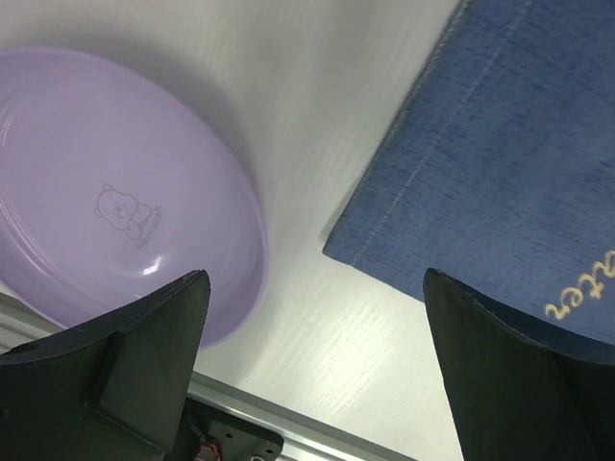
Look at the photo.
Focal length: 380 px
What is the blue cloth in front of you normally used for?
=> Wiping or drying things
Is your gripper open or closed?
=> Your gripper is open.
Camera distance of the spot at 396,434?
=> Around 0.320 metres
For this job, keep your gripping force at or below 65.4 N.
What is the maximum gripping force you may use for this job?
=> The maximum gripping force is 65.4 N.
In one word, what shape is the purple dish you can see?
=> Round
